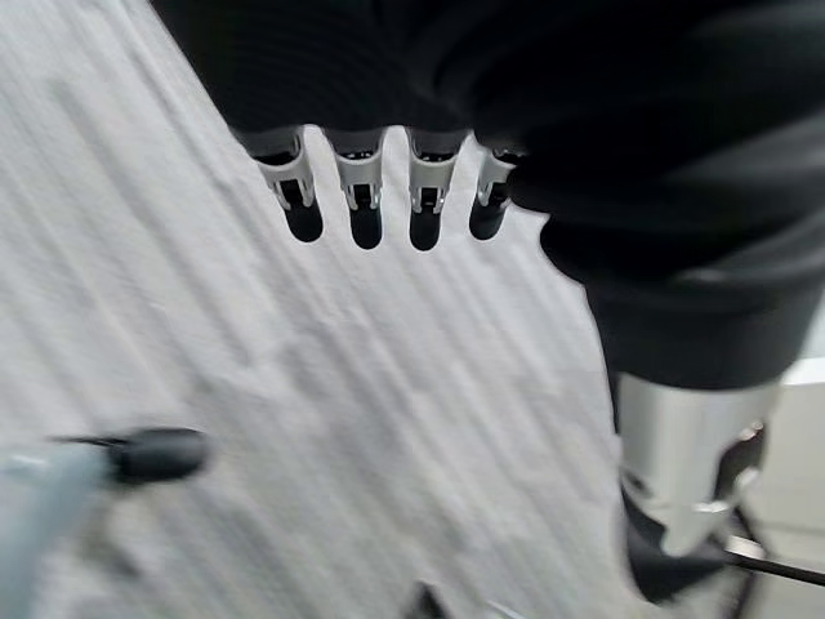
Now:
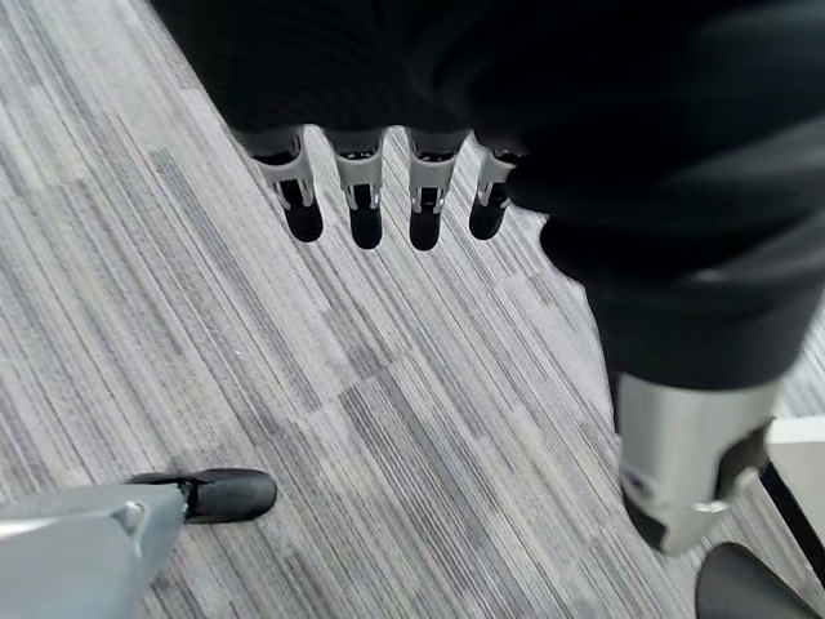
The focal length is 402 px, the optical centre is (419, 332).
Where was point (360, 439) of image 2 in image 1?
[298, 394]
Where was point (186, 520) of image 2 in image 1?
[105, 481]
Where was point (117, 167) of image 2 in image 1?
[5, 94]
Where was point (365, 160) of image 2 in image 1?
on the gripper
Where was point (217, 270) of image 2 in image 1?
[128, 214]
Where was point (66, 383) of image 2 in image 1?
out of view
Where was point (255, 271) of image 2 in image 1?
[174, 217]
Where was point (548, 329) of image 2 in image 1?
[489, 285]
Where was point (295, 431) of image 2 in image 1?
[226, 387]
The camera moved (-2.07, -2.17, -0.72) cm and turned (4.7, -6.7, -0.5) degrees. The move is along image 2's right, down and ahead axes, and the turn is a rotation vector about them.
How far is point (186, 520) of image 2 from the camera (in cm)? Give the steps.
Same point in image 1: (105, 481)
Lens distortion: small
Without the rotation = (105, 481) rotated by (-4.7, 6.7, 0.5) degrees = (165, 504)
Disparity in x = 165 - 186 = -21 px
Pixels from centre = 165 - 419 = -254 px
Depth = (focal length · move right - pixels from centre · move ahead) / disparity = (402 · (-2.07) - (-254) · (-0.72)) / (-21) = (-832.14 - 182.88) / (-21) = -1015.02 / (-21) = 48.3 cm
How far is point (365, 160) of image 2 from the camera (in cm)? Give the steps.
Same point in image 1: it moves with the camera, so can't triangulate
Depth by eye ≈ 15.3 cm
